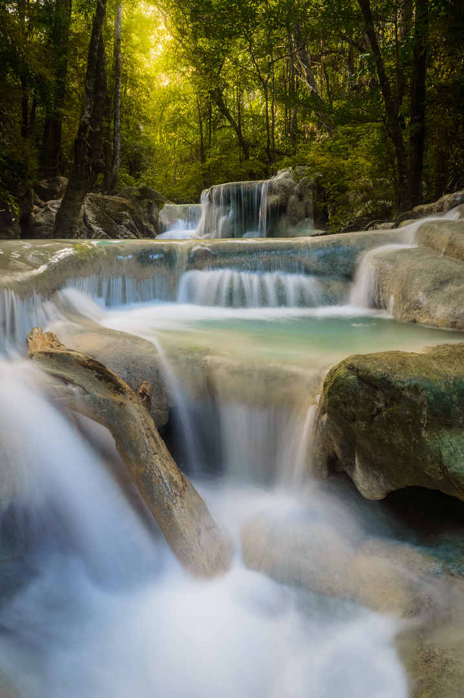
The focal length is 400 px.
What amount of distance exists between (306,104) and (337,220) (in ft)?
8.81

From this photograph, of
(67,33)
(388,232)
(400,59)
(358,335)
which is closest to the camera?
(358,335)

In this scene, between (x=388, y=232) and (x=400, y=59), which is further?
(x=400, y=59)

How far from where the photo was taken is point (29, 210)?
9289 millimetres

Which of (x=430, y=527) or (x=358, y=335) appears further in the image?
(x=358, y=335)

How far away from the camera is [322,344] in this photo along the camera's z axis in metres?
3.72

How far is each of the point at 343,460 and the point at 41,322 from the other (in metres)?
3.03

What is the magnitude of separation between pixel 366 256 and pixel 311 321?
4.68 ft

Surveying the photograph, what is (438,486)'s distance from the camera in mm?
2240

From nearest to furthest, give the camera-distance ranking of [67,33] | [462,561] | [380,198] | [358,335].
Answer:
[462,561] < [358,335] < [380,198] < [67,33]

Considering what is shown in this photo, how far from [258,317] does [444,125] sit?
4905 millimetres

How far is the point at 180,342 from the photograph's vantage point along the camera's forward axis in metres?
3.68

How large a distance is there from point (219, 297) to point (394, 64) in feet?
20.1

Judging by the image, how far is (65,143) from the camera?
1484 centimetres

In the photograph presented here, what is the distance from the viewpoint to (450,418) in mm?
2160

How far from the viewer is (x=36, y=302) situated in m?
3.98

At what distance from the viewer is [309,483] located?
9.36ft

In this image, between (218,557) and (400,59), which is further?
(400,59)

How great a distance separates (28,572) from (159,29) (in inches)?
815

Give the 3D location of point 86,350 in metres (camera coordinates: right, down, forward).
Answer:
(-1.24, 0.01, 3.42)

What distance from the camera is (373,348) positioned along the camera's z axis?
11.4 feet

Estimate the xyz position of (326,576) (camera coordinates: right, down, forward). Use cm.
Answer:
(52, 127, 223)

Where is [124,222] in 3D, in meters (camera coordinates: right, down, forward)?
(-3.00, -3.53, 11.16)
